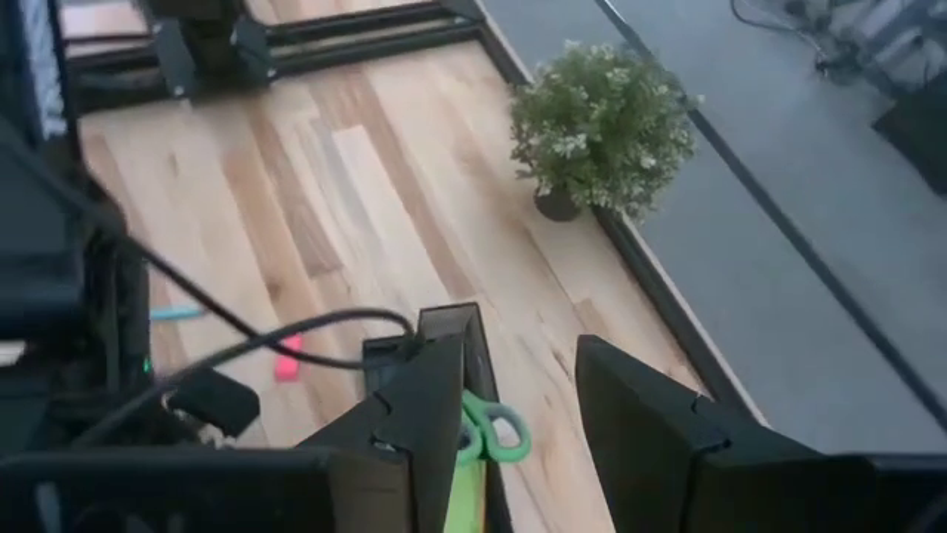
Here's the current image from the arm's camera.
From this vantage point, how far off is the green-handled scissors at (481, 412)?
Answer: 37.1 centimeters
From this vantage point, how far off is the eraser at (287, 364)?
Answer: 46.7 centimeters
Determine, in the wrist camera frame, whether the TCP must shift up or down to point straight at the green-handled scissors at (481, 412).
Answer: Down
what sideways move puts the gripper in line with the eraser at (287, 364)?
Answer: 19.4 centimeters to the left
How far is the green-handled scissors at (481, 412) displaced sideways from the gripper fingers?
Answer: 0.6 centimeters to the left
